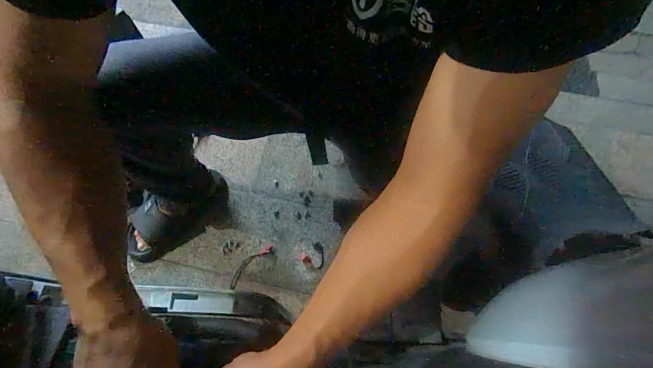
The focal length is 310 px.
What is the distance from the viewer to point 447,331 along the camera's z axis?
31.0 cm

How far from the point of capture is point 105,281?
0.866 ft

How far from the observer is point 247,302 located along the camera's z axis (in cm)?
42.1

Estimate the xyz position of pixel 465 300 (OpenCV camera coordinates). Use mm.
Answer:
(140, 117, 307)

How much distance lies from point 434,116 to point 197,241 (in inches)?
25.63

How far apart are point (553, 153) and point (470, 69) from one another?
0.130 m

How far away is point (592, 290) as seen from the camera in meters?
0.204

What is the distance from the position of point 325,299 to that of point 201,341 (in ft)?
0.686

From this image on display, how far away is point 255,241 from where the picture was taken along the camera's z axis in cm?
72.4

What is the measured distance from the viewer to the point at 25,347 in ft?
1.177

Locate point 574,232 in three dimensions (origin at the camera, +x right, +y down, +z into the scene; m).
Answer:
(0.186, 0.037, 0.230)

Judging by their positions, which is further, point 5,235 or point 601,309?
point 5,235

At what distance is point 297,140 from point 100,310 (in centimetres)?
61.6

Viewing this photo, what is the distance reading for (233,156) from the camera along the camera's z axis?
31.71 inches

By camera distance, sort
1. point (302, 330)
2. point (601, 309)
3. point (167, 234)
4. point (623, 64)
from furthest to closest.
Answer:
point (167, 234) → point (302, 330) → point (623, 64) → point (601, 309)

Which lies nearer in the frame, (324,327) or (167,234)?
(324,327)

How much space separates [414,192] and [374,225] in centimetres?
5.0

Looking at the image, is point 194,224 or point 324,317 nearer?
point 324,317

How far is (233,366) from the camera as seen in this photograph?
29.8 centimetres

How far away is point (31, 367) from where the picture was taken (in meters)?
0.356

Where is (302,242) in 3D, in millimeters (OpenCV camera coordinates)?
(-58, 137, 722)

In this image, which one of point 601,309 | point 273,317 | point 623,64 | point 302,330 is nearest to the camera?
point 601,309

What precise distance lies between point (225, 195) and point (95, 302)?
0.514m
